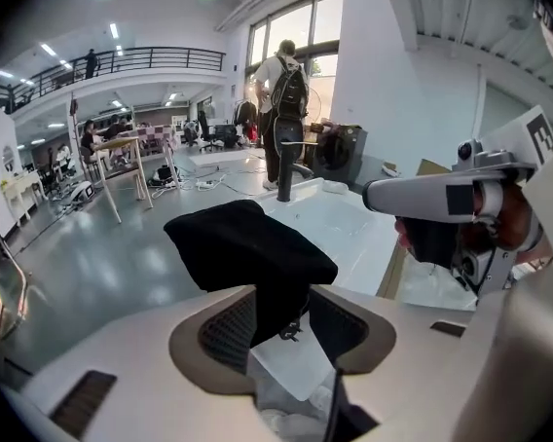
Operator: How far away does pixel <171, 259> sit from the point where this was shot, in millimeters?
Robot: 801 mm
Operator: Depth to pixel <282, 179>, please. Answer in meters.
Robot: 0.418 m
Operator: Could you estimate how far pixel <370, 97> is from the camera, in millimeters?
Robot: 1634 mm
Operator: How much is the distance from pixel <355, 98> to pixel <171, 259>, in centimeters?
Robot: 318.4 cm
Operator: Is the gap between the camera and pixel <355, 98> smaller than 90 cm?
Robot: nope
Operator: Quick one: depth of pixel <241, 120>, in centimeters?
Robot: 369.4 cm
